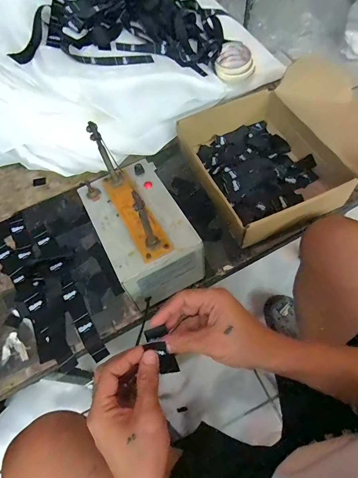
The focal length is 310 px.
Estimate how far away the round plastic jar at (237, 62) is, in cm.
69.4
